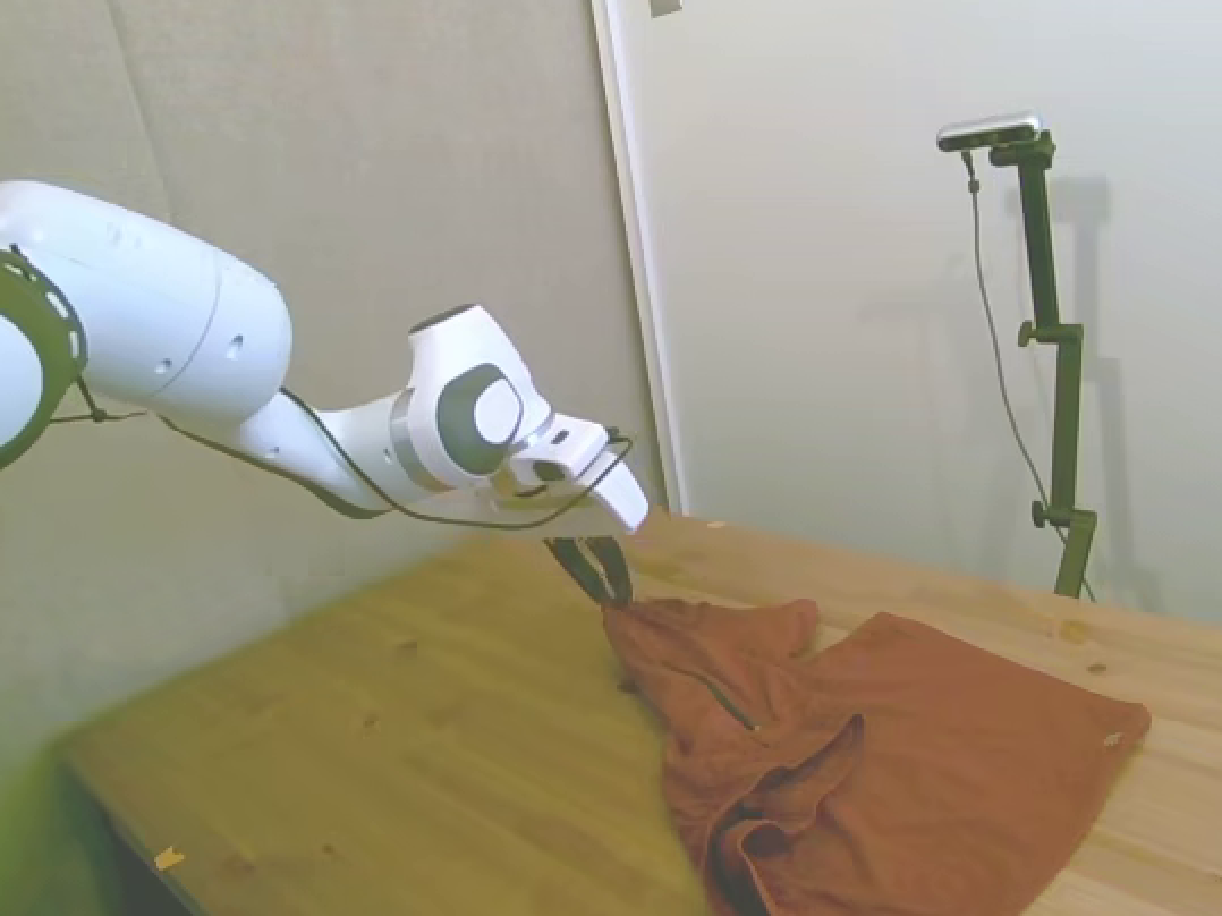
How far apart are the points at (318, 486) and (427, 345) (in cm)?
14.9
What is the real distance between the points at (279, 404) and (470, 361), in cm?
15.5
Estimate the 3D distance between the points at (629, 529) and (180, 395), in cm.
41.1
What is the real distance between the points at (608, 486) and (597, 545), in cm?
9.7
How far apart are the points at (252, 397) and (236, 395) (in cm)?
1.2
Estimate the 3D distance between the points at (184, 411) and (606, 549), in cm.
44.2
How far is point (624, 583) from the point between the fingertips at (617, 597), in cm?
2.6
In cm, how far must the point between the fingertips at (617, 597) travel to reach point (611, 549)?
6.8
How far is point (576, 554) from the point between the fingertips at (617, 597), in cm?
6.9
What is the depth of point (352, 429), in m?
0.77
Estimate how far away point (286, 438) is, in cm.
71.1
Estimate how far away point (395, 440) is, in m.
0.74
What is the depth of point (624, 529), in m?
0.85
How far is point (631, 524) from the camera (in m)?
0.85
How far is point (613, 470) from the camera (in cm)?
84.7
